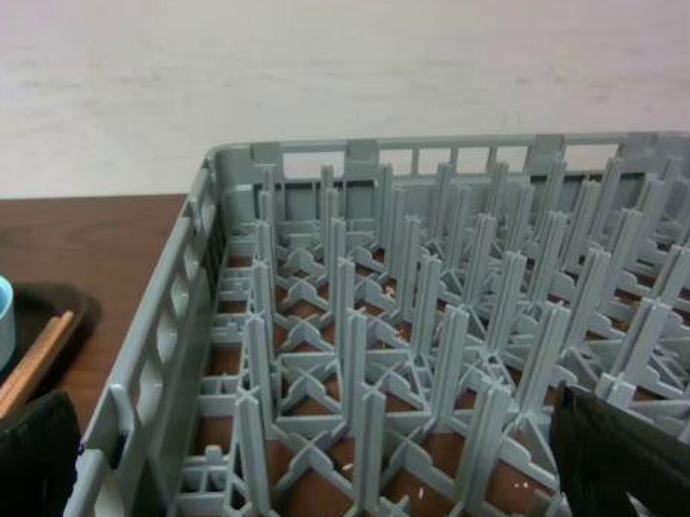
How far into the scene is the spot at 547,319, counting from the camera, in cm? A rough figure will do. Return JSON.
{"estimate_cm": 27}
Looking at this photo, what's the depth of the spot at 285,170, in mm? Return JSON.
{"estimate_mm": 498}
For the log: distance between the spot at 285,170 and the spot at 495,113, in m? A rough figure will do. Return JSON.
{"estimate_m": 0.26}
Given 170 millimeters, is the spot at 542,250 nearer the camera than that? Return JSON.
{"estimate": false}
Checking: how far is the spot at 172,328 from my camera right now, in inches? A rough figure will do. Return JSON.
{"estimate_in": 11}
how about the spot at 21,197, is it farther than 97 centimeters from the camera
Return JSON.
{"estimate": false}
